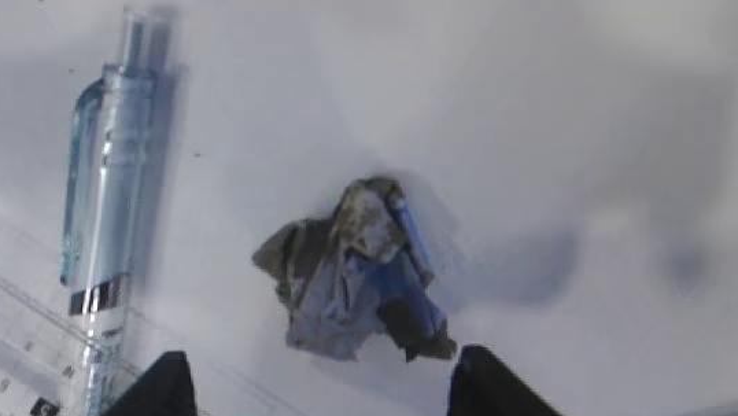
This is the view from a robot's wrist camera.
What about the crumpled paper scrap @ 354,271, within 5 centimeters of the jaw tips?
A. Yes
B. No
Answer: A
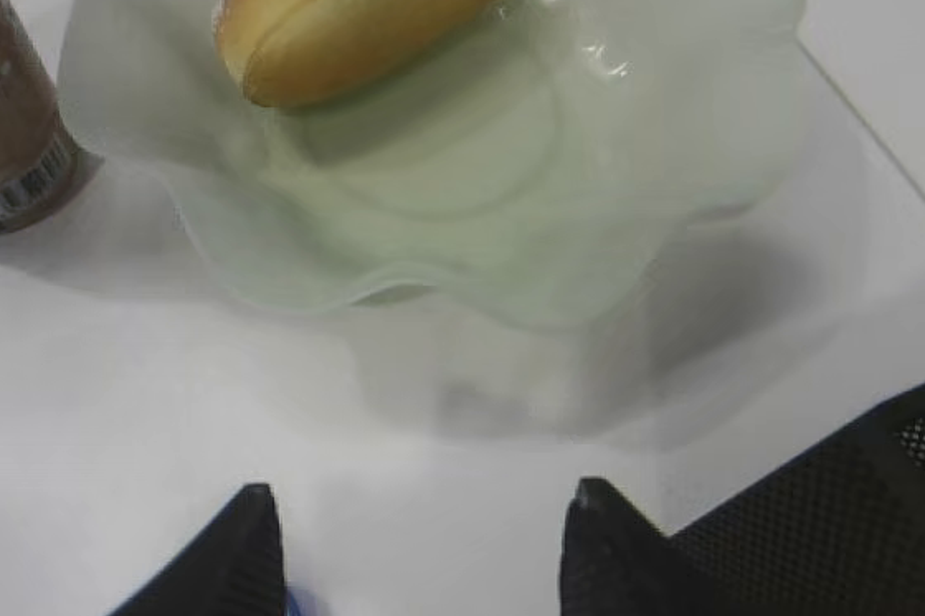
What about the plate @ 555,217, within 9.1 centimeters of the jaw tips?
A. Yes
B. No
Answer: B
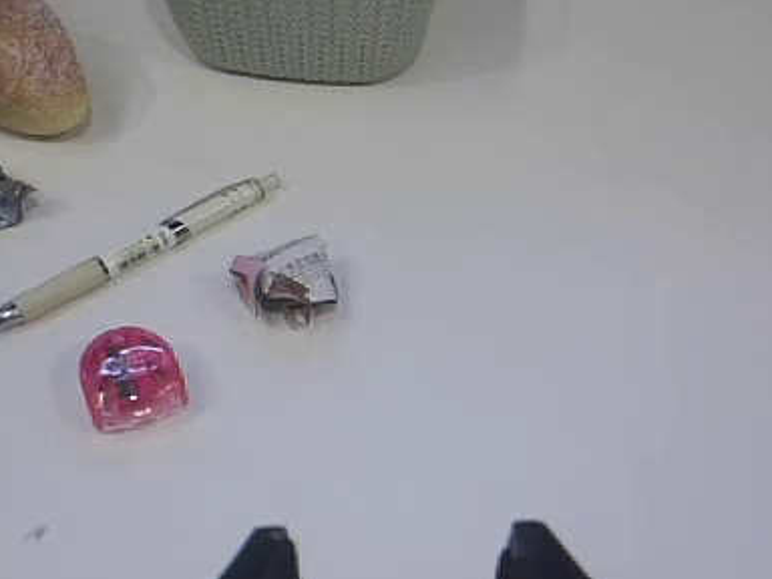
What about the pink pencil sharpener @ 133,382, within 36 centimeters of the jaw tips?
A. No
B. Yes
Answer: B
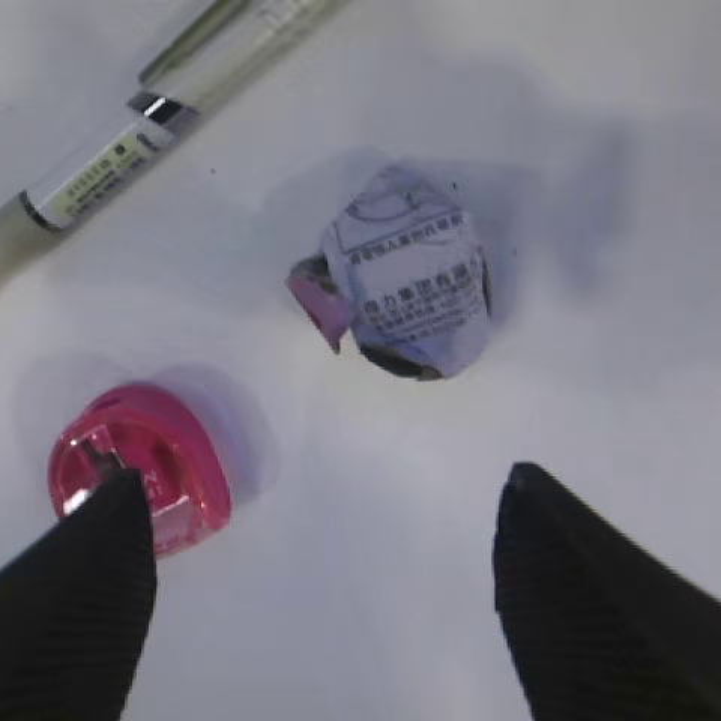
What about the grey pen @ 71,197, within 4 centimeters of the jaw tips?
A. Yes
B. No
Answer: B
